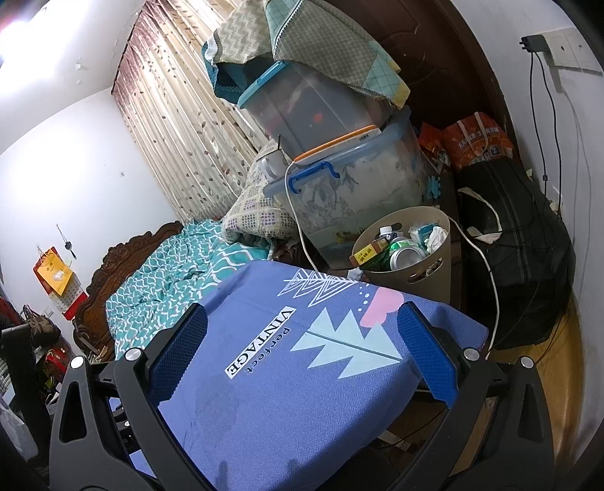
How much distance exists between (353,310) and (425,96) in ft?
4.16

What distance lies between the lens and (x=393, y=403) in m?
0.20

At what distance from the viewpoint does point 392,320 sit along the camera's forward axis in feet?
0.87

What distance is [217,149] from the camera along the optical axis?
5.386ft

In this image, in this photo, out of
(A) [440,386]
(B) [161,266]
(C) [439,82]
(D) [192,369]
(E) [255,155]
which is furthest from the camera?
(B) [161,266]

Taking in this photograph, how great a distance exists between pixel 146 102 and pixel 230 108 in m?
1.27

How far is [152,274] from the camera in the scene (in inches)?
70.97

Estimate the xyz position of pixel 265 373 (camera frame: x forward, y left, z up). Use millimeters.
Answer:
(306, 55, -196)

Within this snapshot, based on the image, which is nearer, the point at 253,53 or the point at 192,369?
the point at 192,369

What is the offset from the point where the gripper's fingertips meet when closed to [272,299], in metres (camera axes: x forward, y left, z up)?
(0.367, 0.066, -0.087)

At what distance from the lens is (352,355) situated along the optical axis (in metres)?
0.26

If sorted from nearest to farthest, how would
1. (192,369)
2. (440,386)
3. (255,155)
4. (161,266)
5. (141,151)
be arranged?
(440,386) < (192,369) < (255,155) < (161,266) < (141,151)

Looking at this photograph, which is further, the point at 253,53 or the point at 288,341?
the point at 253,53

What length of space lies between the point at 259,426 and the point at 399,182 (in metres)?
0.59

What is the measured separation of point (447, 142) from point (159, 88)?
2.30m

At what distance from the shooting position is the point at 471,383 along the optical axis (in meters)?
0.05

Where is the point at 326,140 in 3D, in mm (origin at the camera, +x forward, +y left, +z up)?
(626, -70, 295)

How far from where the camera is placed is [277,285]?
0.55 meters

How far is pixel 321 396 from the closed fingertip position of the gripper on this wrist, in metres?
0.17

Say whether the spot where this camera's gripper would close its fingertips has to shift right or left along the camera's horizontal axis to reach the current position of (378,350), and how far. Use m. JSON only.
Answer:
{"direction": "right", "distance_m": 0.088}

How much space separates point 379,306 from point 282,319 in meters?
0.19

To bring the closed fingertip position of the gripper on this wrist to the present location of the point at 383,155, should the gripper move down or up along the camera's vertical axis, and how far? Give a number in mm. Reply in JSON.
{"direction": "up", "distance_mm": 248}

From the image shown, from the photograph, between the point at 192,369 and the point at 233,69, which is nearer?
the point at 192,369

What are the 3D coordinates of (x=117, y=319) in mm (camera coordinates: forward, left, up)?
(1413, 1553, -643)

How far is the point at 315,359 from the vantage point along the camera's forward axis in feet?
0.93

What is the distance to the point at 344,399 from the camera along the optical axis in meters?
0.21

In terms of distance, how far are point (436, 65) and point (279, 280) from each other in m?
1.31
